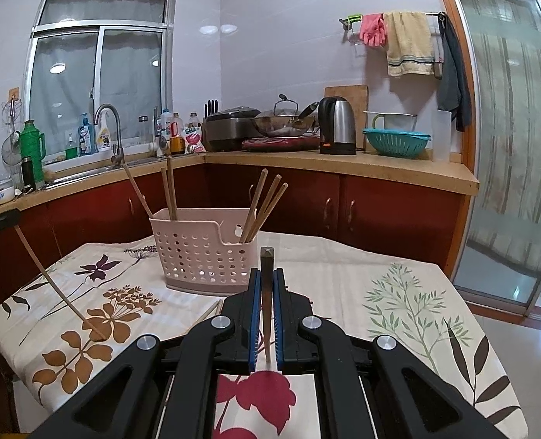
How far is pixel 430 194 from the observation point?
531mm

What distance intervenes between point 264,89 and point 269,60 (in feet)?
0.725

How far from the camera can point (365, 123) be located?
41.28 inches

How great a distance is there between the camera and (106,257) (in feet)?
1.749

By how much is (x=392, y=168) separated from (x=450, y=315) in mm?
410

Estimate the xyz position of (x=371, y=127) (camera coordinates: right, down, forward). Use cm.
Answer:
(43.6, -39.8, 91.2)

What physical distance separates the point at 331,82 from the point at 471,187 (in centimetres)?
99.5

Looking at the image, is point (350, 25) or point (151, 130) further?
point (151, 130)

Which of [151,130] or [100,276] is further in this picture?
[151,130]

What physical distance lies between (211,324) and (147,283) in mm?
449

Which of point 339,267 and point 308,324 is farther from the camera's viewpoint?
point 339,267

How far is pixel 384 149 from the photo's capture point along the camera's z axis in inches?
33.96

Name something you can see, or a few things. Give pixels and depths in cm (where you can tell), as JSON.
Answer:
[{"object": "glass sliding door", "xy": [511, 142]}, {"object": "table", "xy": [402, 277], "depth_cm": 42.5}, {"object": "pink perforated utensil basket", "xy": [205, 256], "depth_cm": 38.5}]

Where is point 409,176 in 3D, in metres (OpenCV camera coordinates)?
(0.368, -0.112, 0.546)

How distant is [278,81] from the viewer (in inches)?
53.48

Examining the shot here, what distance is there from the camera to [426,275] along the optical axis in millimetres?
419

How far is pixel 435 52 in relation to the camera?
2.234 feet

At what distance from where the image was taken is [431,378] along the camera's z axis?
0.042 m
